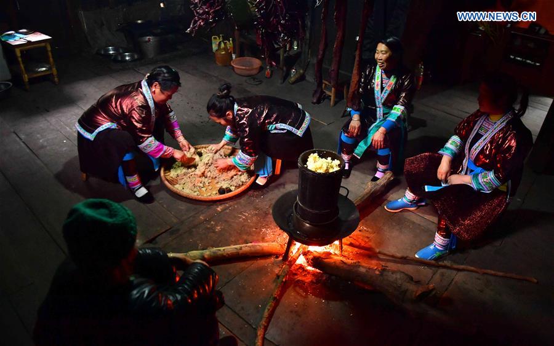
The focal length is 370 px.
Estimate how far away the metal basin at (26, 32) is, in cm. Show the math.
Edges: (17, 31), (33, 31)
True span ≈ 34.3 cm
Span in pixels = 33 − 17 = 16 px
Depth = focal length × true span / span in pixels = 370 × 34.3 / 16 = 793.2 cm
